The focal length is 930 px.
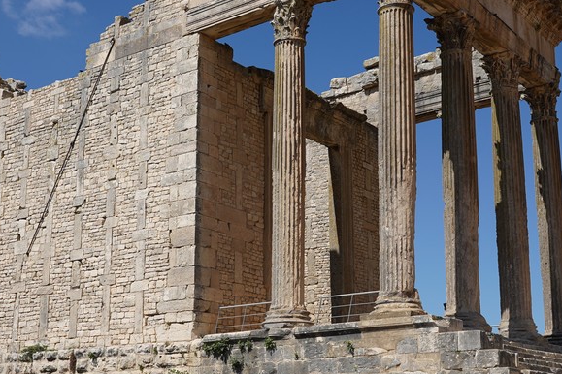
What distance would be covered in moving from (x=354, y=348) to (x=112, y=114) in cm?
818

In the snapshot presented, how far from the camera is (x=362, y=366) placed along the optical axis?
15.2 m

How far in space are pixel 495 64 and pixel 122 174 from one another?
8.54 m

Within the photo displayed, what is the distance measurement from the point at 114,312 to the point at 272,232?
3874mm

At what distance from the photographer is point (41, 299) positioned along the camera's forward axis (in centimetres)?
2064

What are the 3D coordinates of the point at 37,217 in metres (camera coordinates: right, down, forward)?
(-5.58, 0.70, 21.23)

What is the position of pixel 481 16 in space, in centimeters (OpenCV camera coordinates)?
(420, -356, 1977)

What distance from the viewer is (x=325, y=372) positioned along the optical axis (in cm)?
1563

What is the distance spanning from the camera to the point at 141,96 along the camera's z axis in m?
19.9

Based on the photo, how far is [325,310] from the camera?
22.7 meters

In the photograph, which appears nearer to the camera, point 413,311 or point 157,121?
point 413,311

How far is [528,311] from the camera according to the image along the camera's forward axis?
64.8 ft

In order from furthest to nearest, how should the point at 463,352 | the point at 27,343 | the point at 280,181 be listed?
1. the point at 27,343
2. the point at 280,181
3. the point at 463,352

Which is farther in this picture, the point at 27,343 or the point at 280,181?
the point at 27,343

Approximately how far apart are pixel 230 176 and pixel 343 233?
4309 millimetres

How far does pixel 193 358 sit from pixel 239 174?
165 inches

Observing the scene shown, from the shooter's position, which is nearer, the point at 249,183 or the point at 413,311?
the point at 413,311

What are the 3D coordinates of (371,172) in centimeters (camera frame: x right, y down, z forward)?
(237, -37, 2470)

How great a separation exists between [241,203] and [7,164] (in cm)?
650

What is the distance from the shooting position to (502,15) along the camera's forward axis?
20.8 m

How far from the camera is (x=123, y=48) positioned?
2062 centimetres

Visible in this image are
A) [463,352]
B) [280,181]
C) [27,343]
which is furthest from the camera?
[27,343]

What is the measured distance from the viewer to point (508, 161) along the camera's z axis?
20.4 meters
